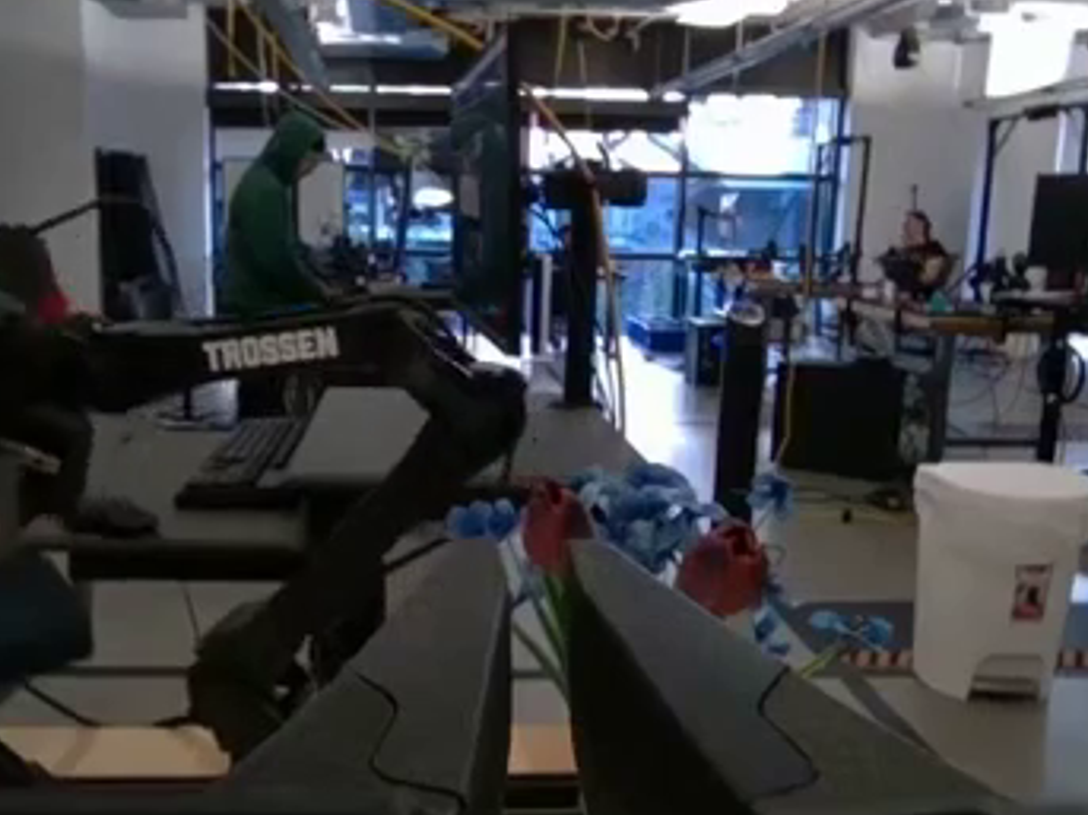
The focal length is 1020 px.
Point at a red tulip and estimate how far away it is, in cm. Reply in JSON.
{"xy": [724, 572], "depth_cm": 43.7}
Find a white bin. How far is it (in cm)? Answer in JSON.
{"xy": [1007, 512], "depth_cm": 279.5}
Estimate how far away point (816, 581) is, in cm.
379.3
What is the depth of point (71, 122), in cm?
568.9
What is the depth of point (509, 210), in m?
1.168
